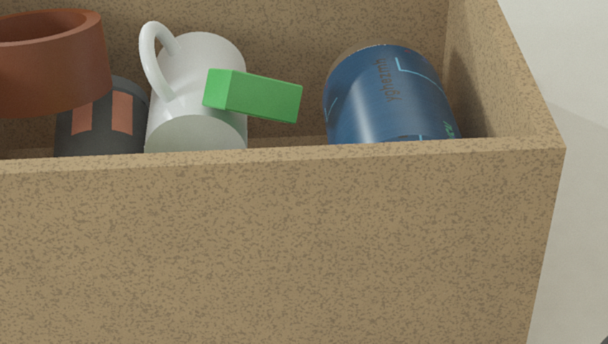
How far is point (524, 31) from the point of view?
90.6 cm

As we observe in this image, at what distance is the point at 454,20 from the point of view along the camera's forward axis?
0.68 m

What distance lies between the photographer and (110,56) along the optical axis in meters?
0.71

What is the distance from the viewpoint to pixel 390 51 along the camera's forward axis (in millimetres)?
633

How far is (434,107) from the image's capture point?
22.83 inches

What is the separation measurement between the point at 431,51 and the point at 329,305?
269mm

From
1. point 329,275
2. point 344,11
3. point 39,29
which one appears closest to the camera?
point 329,275

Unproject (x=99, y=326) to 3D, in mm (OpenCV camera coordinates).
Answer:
(-120, 91, 537)

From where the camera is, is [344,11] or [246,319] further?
[344,11]

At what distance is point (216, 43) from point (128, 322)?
0.741 feet

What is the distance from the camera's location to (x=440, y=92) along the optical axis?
2.014 feet

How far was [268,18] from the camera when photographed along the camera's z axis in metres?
0.70

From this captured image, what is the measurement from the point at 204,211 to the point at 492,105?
0.673 feet

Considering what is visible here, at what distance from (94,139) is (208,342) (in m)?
0.17

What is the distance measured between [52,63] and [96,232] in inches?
5.69

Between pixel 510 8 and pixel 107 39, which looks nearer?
pixel 107 39

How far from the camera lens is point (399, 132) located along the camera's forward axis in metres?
0.55

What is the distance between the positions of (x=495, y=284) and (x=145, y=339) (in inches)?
8.27

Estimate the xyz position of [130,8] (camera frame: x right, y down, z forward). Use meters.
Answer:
(-0.130, -0.122, 0.685)

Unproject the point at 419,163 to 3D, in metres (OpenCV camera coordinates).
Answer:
(0.060, -0.005, 0.475)

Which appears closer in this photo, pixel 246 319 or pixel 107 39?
pixel 246 319

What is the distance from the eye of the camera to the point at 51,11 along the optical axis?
2.128ft

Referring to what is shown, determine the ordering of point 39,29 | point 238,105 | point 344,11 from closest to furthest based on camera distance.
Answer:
1. point 238,105
2. point 39,29
3. point 344,11
